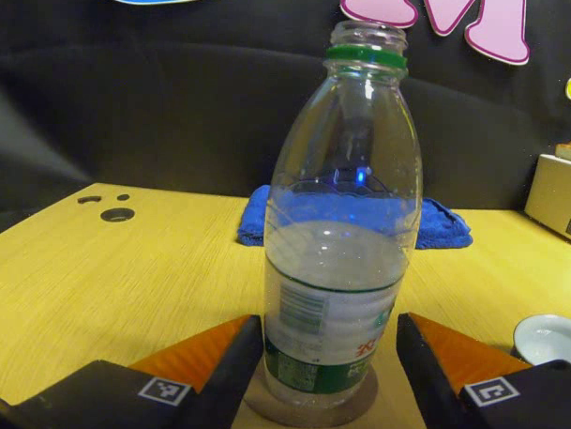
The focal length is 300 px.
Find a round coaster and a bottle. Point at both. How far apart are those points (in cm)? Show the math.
Round coaster: at (270, 405), depth ≈ 13.7 cm
Bottle: at (345, 193), depth ≈ 9.9 cm
Difference in the image plane ≈ 16.1 cm
Depth difference = 13.7 - 9.9 = 3.8 cm
Straight-line distance = √(difference in the image plane² + depth difference²) = √(16.1² + 3.8²) = 16.5 cm
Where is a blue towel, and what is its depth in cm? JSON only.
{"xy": [441, 229], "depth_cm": 41.0}
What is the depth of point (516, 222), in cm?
50.9
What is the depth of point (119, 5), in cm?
29.0
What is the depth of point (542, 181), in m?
0.515
